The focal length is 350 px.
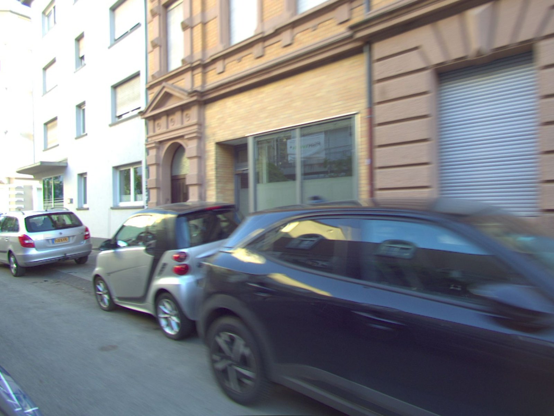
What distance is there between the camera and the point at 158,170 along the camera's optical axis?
9.99m

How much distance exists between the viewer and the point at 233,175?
29.1ft

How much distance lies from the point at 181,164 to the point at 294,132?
4435 mm

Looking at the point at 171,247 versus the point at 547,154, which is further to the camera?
the point at 171,247

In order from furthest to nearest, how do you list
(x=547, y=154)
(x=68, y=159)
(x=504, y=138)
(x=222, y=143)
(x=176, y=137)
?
(x=68, y=159)
(x=176, y=137)
(x=222, y=143)
(x=504, y=138)
(x=547, y=154)

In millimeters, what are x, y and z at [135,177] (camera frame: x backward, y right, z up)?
(-11725, -4816, 999)

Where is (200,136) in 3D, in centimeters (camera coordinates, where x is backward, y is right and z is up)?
(-860, -189, 173)

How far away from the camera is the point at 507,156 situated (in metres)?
4.59

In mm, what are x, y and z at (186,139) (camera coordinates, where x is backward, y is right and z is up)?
(-9197, -2430, 1771)

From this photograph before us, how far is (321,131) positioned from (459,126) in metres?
2.84

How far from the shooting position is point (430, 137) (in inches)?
193

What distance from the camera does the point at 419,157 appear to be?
16.5 feet

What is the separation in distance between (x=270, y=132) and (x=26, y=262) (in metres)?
6.13

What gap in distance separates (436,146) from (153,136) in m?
7.80

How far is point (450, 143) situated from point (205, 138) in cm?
568

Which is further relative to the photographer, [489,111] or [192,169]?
[192,169]

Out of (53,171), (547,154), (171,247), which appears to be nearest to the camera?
(547,154)

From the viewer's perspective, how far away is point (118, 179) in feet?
40.9

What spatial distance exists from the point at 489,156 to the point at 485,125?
0.41m

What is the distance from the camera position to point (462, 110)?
495cm

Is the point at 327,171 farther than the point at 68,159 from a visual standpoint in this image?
No

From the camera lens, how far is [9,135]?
27692 millimetres

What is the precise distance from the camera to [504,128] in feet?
15.1
